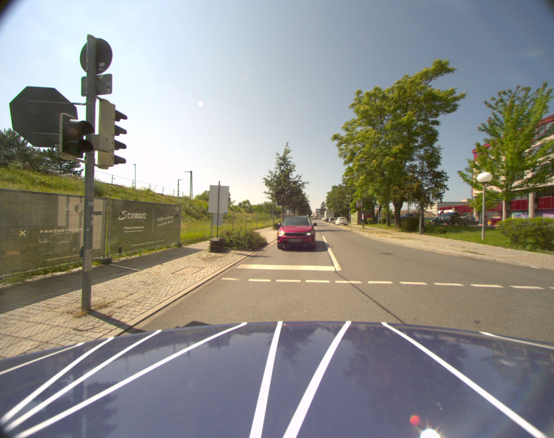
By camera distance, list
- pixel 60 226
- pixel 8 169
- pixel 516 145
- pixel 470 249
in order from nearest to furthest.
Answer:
1. pixel 60 226
2. pixel 470 249
3. pixel 516 145
4. pixel 8 169

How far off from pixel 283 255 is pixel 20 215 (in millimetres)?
7396

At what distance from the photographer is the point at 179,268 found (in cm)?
641

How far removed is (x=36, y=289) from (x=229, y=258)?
485 centimetres

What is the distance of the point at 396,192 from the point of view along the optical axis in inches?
655

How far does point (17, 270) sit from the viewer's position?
443 cm

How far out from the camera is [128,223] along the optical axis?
682 cm

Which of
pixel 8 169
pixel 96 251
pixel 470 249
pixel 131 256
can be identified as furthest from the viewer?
pixel 8 169

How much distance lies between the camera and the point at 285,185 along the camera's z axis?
893 inches

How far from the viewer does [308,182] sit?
23032 millimetres

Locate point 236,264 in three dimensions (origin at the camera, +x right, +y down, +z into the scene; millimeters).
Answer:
(-1403, 1609, 7084)

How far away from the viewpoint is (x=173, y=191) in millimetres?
42220

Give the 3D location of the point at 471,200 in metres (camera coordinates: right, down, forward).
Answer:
(30.92, -3.00, 31.51)

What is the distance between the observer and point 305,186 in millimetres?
26043

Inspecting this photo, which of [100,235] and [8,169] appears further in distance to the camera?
[8,169]

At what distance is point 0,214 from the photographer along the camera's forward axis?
410 centimetres

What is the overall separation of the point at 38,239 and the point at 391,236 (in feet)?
55.9

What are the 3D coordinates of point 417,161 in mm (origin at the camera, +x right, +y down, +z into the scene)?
(12304, -5019, 17473)

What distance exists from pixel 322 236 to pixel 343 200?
38.2 metres

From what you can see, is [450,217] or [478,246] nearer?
[478,246]

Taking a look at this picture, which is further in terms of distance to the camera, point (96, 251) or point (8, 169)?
point (8, 169)

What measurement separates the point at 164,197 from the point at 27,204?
3567 cm

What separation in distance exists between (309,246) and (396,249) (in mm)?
4368
